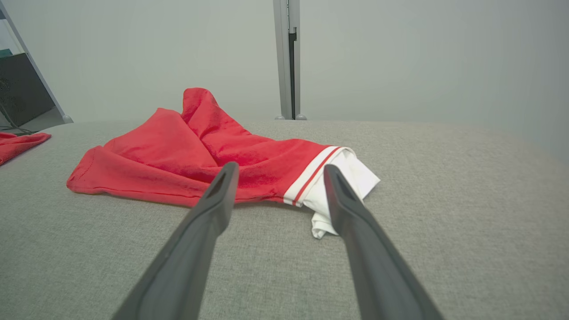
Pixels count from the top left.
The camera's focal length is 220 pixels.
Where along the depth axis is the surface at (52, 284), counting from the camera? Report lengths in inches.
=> Approximately 6.8 inches.
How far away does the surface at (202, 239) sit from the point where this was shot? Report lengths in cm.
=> Roughly 6.8 centimeters from the viewpoint.
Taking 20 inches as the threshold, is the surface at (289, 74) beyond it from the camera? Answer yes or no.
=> yes
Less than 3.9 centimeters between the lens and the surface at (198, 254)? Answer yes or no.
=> no
